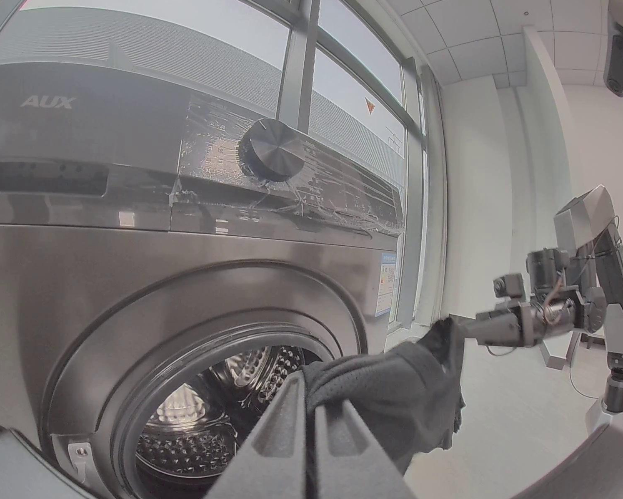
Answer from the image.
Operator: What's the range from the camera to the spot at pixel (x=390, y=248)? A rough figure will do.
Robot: 38 centimetres.
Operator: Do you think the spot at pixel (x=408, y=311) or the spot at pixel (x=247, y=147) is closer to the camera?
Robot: The spot at pixel (x=247, y=147).
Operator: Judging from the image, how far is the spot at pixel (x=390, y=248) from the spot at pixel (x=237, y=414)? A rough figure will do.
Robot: 57 centimetres.
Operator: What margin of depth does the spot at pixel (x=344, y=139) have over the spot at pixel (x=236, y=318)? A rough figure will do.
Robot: 111 centimetres.
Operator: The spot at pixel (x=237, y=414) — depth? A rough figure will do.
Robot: 47 centimetres.
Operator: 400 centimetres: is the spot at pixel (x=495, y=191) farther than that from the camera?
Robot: No.
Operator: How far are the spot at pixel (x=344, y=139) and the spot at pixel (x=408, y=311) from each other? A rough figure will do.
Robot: 163 centimetres.
